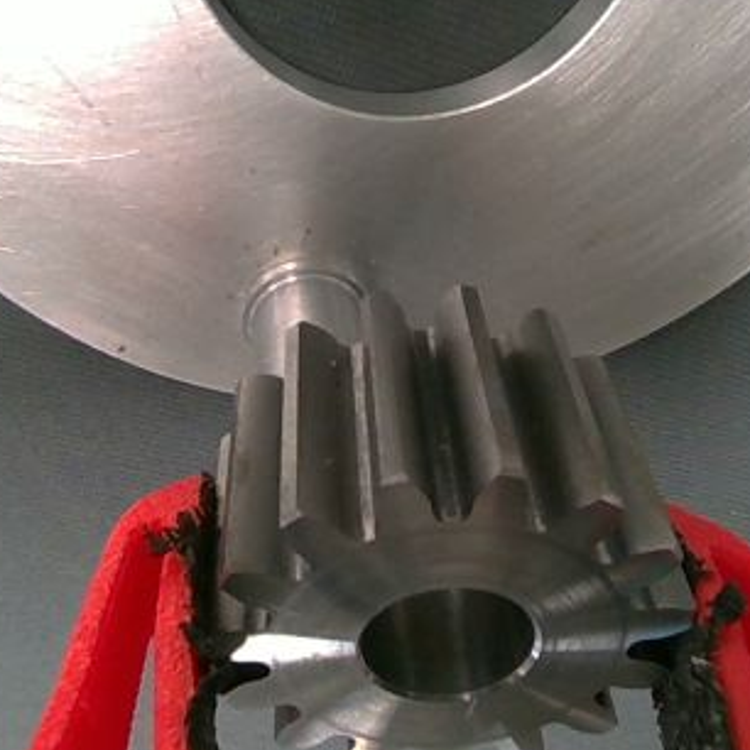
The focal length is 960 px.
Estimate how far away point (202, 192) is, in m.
0.116
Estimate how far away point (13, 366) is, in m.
0.132
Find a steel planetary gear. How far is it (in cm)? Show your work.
Pixel: (449, 560)
Edge pixels: (222, 553), (666, 511)
Apparent size = sqrt((666 - 222)^2 + (553 - 511)^2) = 446 px
Real size ≈ 3.6 cm
Depth = focal length * real size / apparent size = 960 * 3.6 / 446 = 7.7 cm
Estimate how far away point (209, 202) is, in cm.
11.7
